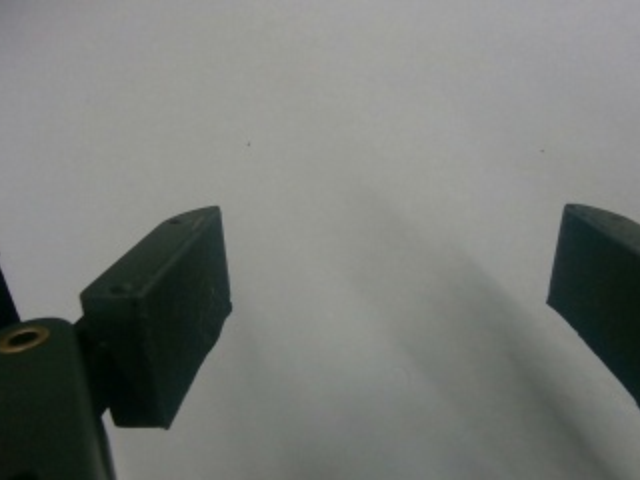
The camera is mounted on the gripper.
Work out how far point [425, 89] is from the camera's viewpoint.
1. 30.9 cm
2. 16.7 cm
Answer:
2. 16.7 cm
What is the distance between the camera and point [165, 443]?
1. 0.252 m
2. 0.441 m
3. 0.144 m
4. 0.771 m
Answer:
3. 0.144 m
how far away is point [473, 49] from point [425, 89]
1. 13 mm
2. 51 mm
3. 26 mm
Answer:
3. 26 mm
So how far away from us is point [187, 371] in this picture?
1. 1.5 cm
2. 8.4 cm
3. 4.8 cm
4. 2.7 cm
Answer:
2. 8.4 cm
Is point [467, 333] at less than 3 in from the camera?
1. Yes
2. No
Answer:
2. No
